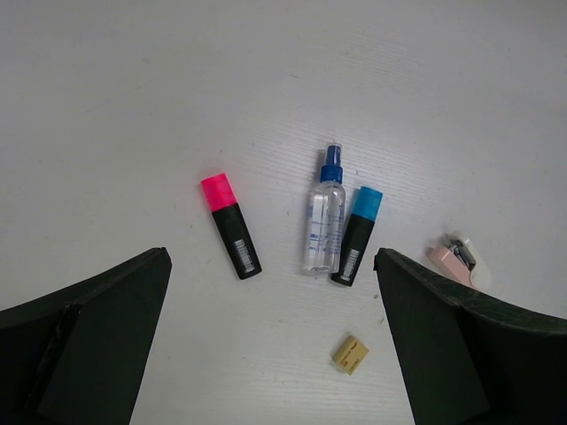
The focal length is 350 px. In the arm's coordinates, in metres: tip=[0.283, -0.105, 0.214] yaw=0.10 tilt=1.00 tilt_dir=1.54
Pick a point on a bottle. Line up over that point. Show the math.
Bottle: at (325, 220)
Where the gripper would land: (242, 252)
Error right in the image ≈ 0.084 m
Error up in the image ≈ 0.032 m
Image right, in the arm's axes = (cos(yaw), sin(yaw)) = (cos(0.10), sin(0.10)) = (0.995, 0.100)
Image up, in the arm's axes = (-sin(yaw), cos(yaw)) = (-0.100, 0.995)
Move = error right × image right + error up × image up = 0.084 × (0.995, 0.100) + 0.032 × (-0.100, 0.995) = (0.080, 0.040) m
Goal = tip + move = (0.283, -0.105) + (0.080, 0.040) = (0.363, -0.065) m
Length of the move = √(0.080² + 0.040²) = 0.089 m
Lined up before moving (within 0.02 m)? 0.089 ≥ 0.02, so no
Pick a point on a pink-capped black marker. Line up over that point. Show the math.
Pink-capped black marker: at (221, 199)
Where the gripper would land: (242, 252)
Error right in the image ≈ -0.020 m
Error up in the image ≈ 0.051 m
Image right, in the arm's axes = (cos(yaw), sin(yaw)) = (cos(0.10), sin(0.10)) = (0.995, 0.100)
Image up, in the arm's axes = (-sin(yaw), cos(yaw)) = (-0.100, 0.995)
Move = error right × image right + error up × image up = -0.020 × (0.995, 0.100) + 0.051 × (-0.100, 0.995) = (-0.025, 0.049) m
Goal = tip + move = (0.283, -0.105) + (-0.025, 0.049) = (0.258, -0.056) m
Length of the move = √((-0.025)² + 0.049²) = 0.055 m
Lined up before moving (within 0.02 m)? 0.055 ≥ 0.02, so no
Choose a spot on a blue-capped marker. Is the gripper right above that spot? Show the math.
Blue-capped marker: at (367, 205)
Where the gripper would land: (242, 252)
Error right in the image ≈ 0.129 m
Error up in the image ≈ 0.048 m
Image right, in the arm's axes = (cos(yaw), sin(yaw)) = (cos(0.10), sin(0.10)) = (0.995, 0.100)
Image up, in the arm's axes = (-sin(yaw), cos(yaw)) = (-0.100, 0.995)
Move = error right × image right + error up × image up = 0.129 × (0.995, 0.100) + 0.048 × (-0.100, 0.995) = (0.124, 0.061) m
Goal = tip + move = (0.283, -0.105) + (0.124, 0.061) = (0.407, -0.044) m
Length of the move = √(0.124² + 0.061²) = 0.138 m
Lined up (within 0.02 m)? 0.138 ≥ 0.02, so no
